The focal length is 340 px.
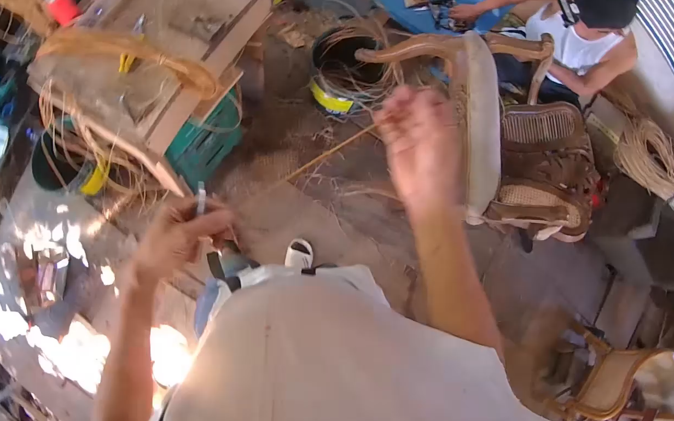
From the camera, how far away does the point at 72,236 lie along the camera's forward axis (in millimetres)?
1227

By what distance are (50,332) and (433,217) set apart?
1921 millimetres

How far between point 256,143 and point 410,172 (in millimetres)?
1192

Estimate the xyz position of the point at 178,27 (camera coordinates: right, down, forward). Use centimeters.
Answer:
(-34.8, -42.4, 61.7)

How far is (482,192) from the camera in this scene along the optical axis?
849mm

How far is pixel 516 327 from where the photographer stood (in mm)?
1554

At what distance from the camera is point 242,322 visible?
11.93 inches

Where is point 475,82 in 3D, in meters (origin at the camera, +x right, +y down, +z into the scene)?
(0.403, -0.380, 0.877)

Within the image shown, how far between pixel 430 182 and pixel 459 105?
664 mm

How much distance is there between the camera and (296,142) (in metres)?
1.446

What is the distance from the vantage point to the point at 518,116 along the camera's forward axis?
1.271 metres

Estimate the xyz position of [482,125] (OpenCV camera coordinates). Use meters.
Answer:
(0.408, -0.243, 0.863)

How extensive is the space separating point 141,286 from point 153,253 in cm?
3.9

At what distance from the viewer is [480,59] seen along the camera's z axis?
0.890m

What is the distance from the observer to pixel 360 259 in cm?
144.8

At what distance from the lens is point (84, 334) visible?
1214mm
